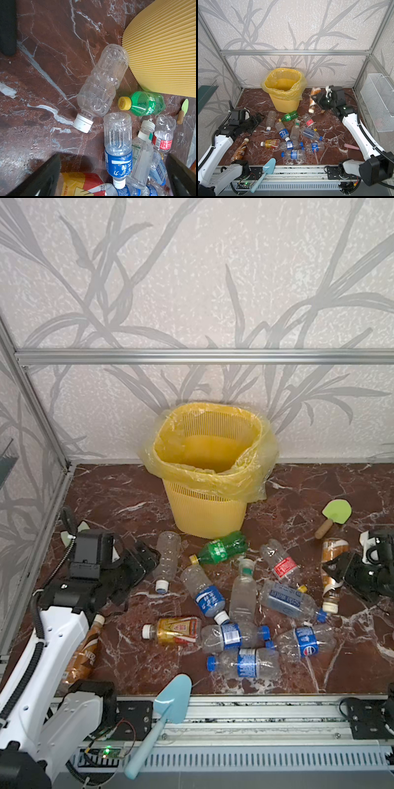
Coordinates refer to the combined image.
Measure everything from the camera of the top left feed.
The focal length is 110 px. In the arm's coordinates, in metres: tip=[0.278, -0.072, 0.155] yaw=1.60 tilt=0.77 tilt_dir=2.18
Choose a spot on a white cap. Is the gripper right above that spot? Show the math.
White cap: at (82, 123)
Going straight down, the gripper lands at: (61, 122)
Gap right in the image: about 0.020 m
Gap up in the image: about 0.003 m
Image right, in the arm's axes = (cos(yaw), sin(yaw)) = (cos(1.60), sin(1.60)) = (-0.029, 1.000)
Image up, in the arm's axes = (-sin(yaw), cos(yaw)) = (-1.000, -0.029)
Move = gap right * image right + gap up * image up = 0.020 * (-0.029, 1.000) + 0.003 * (-1.000, -0.029) = (-0.004, 0.020) m
New position = tip + move = (0.278, -0.072) + (-0.004, 0.020) = (0.274, -0.052) m
Length of the move = sqrt((-0.004)^2 + 0.020^2) = 0.02040 m
Lined up (within 0.02 m)? 0.02040 >= 0.02, so no
